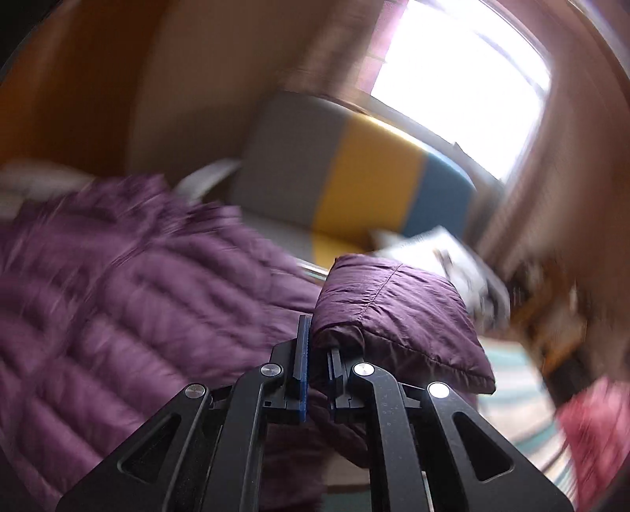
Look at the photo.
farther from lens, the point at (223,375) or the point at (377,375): the point at (223,375)
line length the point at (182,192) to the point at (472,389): 25.9 inches
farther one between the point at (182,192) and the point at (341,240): the point at (341,240)
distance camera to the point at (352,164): 37.5 inches
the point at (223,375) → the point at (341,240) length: 35.9 inches
